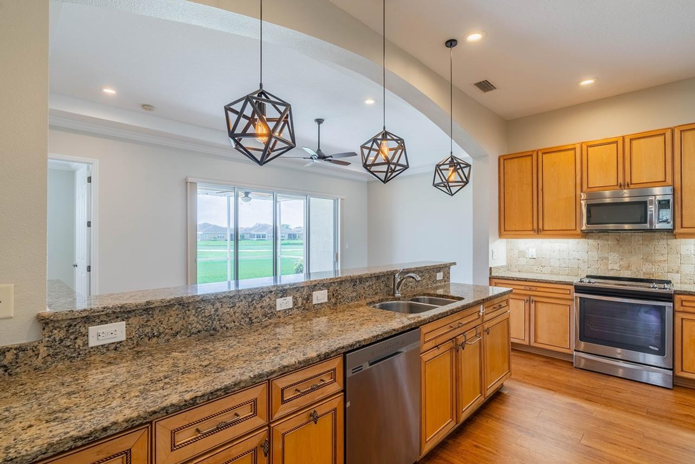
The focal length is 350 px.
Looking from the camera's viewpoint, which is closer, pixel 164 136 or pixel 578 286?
pixel 578 286

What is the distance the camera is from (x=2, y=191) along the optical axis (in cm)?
129

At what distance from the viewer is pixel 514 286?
4.04m

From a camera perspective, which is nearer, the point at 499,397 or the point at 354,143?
the point at 499,397

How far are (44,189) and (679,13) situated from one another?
152 inches

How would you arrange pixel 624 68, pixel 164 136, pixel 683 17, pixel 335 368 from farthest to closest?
pixel 164 136 > pixel 624 68 > pixel 683 17 > pixel 335 368

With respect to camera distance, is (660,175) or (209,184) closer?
(660,175)

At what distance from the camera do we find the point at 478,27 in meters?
2.59

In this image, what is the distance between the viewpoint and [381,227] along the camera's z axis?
7.75 metres

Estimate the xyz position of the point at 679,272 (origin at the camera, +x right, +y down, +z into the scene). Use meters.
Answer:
(3.40, 0.41, 3.45)

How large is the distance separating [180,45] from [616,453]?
14.1 feet

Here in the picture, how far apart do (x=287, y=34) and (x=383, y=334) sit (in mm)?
1862

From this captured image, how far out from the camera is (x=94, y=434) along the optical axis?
94 cm

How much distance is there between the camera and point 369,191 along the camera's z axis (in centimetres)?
800

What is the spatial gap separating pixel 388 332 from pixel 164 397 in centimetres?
105

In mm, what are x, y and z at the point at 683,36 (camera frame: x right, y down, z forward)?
(2617, -1513, 2630)

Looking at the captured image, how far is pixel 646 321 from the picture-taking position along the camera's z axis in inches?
125

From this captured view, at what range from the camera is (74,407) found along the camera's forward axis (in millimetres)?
1051

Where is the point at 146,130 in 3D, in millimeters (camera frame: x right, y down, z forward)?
(-2512, -1276, 4481)

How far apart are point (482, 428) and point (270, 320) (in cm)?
177

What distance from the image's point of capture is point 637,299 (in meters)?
3.20

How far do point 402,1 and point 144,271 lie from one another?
434cm

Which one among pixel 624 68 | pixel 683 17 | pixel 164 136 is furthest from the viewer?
pixel 164 136
